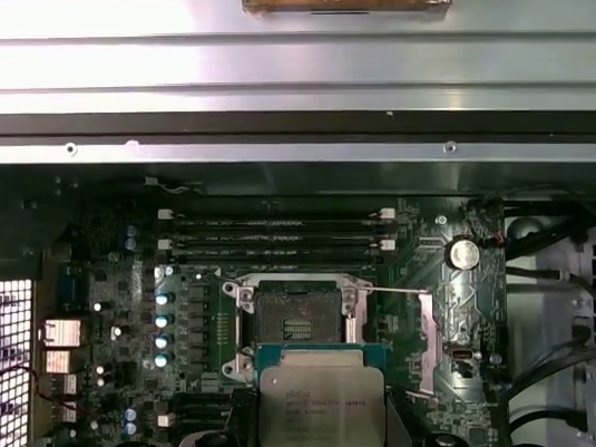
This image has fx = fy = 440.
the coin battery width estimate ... 2 centimetres
